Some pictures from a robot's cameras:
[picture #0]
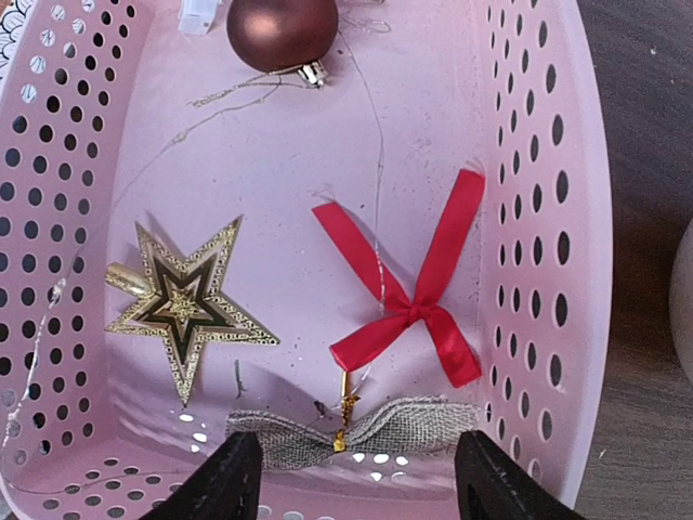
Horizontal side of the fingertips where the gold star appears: left
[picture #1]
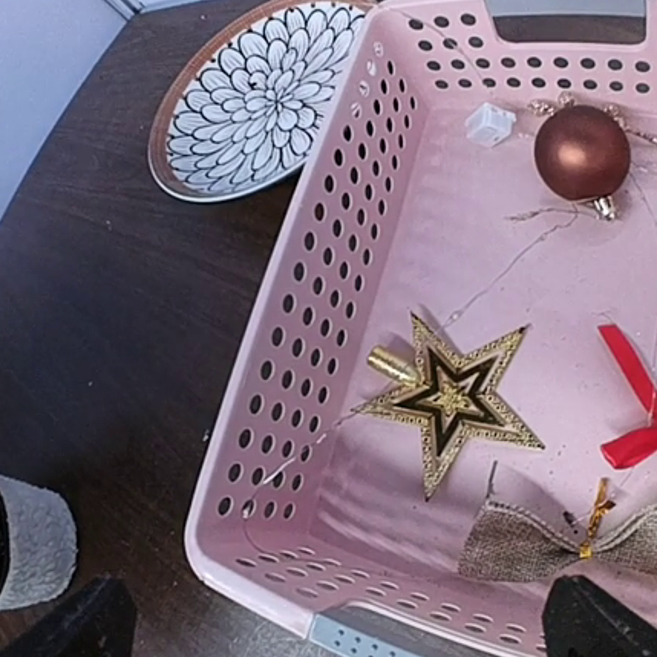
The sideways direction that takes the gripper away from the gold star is left.
